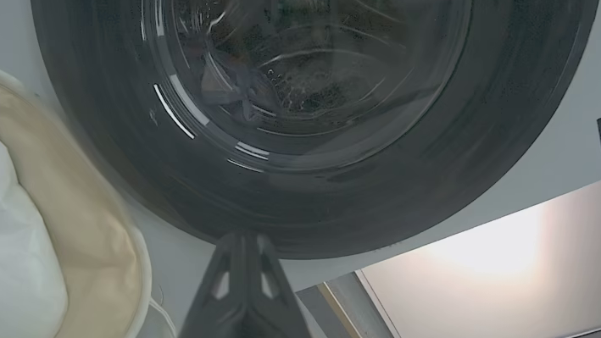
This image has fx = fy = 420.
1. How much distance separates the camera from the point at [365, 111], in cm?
47.3 cm
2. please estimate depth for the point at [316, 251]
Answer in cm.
48.8 cm
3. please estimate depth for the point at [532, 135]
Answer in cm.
41.5 cm
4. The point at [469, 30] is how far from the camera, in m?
0.425 m
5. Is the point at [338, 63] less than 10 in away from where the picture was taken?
no
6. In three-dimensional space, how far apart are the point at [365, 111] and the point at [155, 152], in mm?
232 mm
